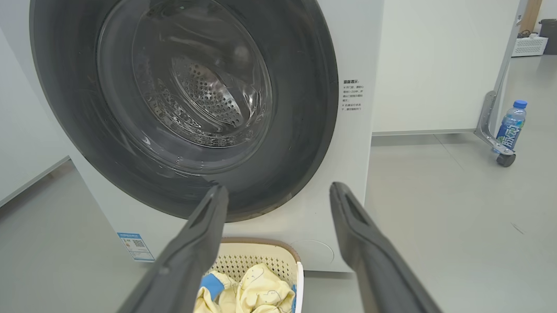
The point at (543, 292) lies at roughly 52.1 centimeters from the camera.
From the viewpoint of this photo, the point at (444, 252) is 63.6 centimeters away.
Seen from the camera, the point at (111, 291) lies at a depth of 62.4 centimeters.
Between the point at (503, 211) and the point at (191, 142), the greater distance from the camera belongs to the point at (503, 211).
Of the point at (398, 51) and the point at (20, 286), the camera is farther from the point at (398, 51).
